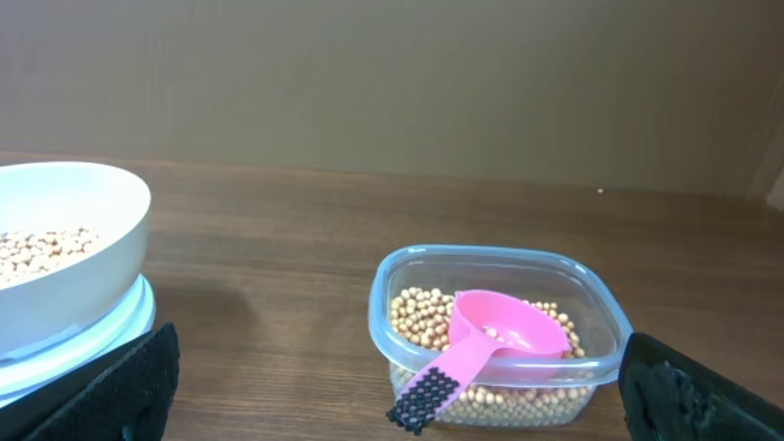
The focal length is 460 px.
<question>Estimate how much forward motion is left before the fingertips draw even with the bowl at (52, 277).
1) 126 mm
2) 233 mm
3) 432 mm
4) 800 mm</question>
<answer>1</answer>
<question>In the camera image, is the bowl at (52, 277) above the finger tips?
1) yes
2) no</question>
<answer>1</answer>
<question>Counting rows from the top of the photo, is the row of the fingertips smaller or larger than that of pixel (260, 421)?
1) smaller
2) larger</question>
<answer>1</answer>
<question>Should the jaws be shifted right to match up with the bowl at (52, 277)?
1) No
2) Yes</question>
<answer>1</answer>
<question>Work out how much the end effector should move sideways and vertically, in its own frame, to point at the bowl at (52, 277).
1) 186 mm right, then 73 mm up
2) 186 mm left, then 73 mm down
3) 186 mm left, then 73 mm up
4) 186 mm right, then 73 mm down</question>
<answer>2</answer>
